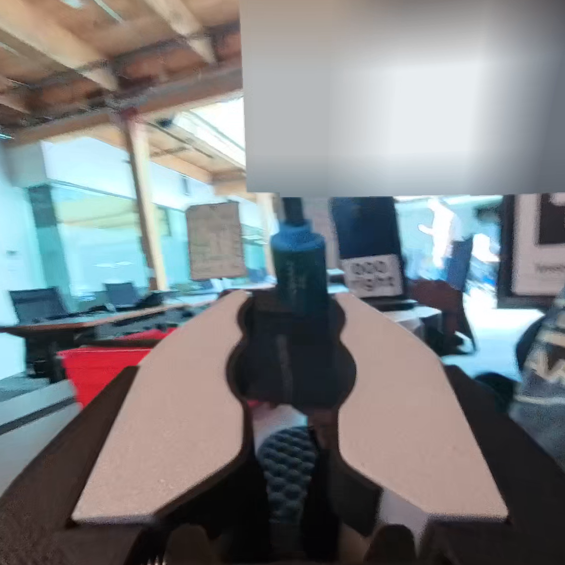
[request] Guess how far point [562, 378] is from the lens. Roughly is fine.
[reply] Roughly 19cm
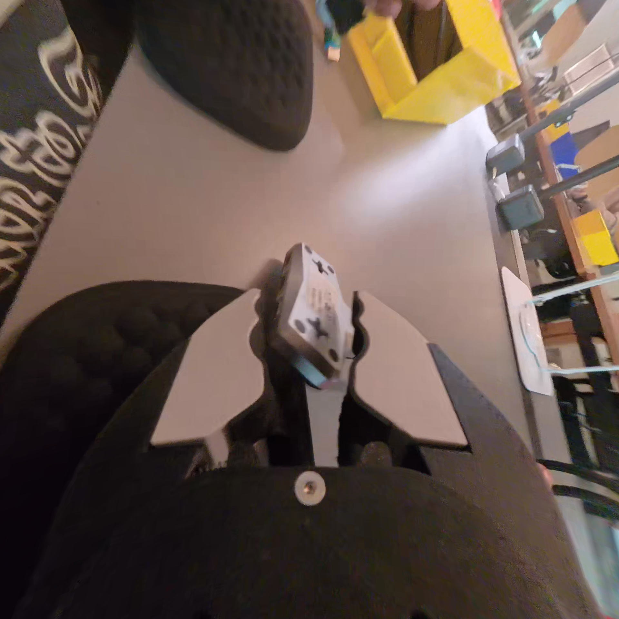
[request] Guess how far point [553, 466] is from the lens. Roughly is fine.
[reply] Roughly 37cm
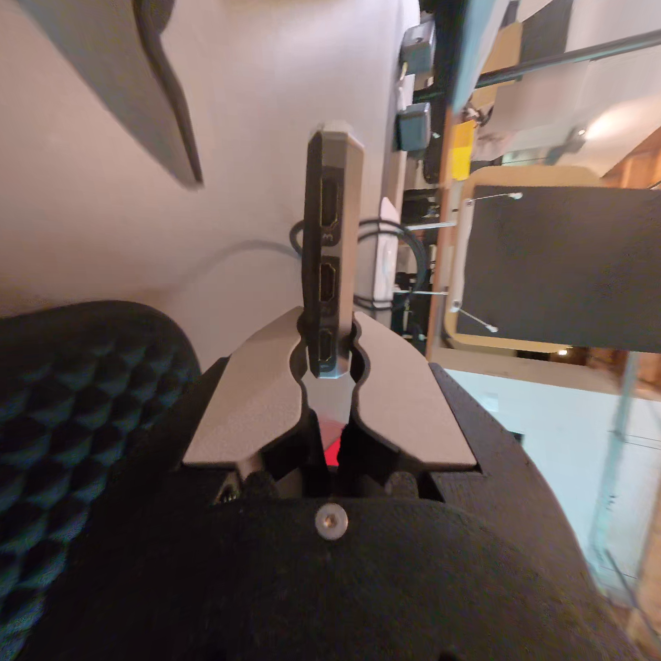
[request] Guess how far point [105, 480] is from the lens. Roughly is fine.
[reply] Roughly 14cm
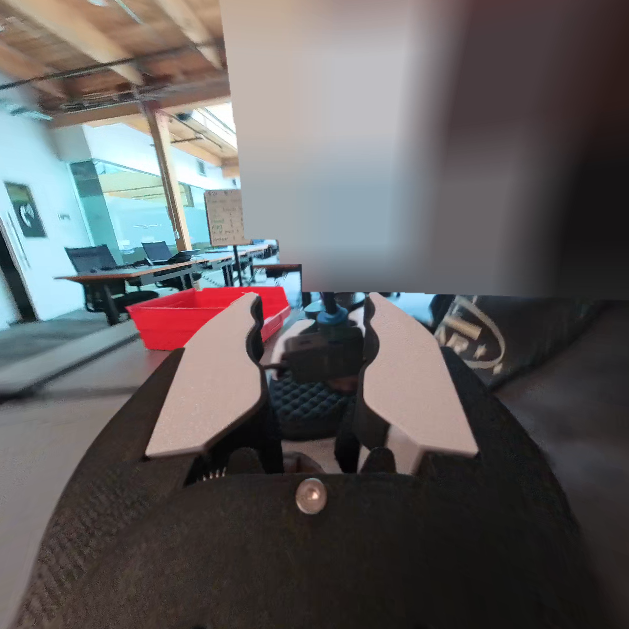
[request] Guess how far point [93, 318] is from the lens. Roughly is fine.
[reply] Roughly 386cm
